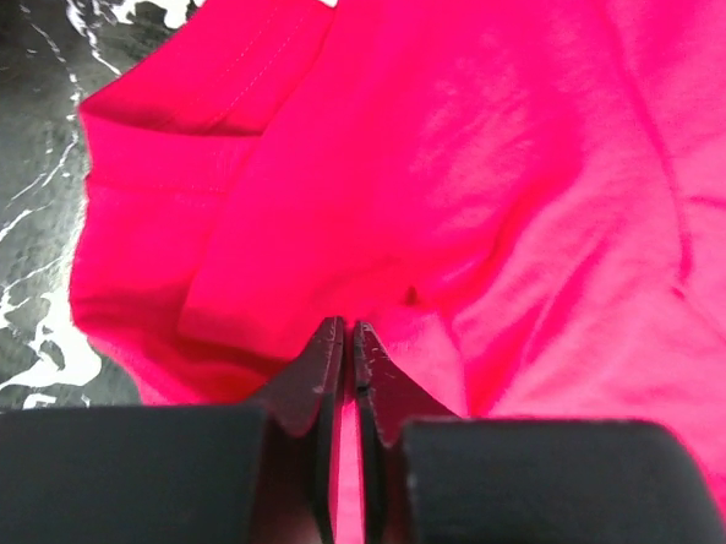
Is the distance from the camera to the spot at 93,101 smaller than the distance from the camera to the spot at 31,344? Reply YES or NO.

YES

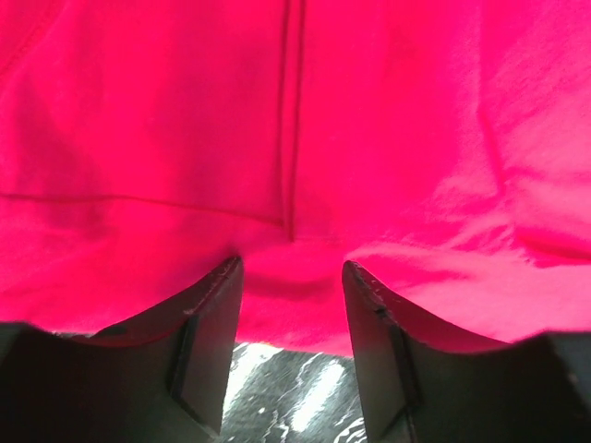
Is the distance from the camera to the spot at 486,219 smaller than the distance from the camera to the spot at 518,375? Reply YES or NO.

NO

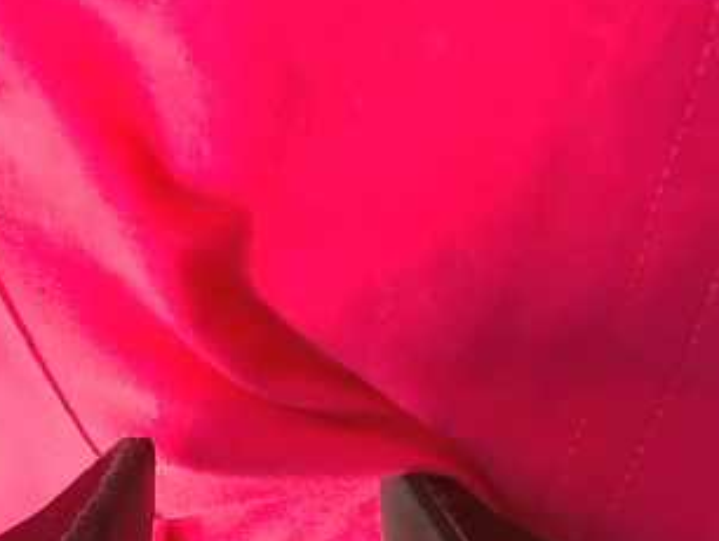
Is the distance from the camera to the spot at 454,8 smaller than the distance from the camera to the spot at 170,525? Reply YES or NO.

YES

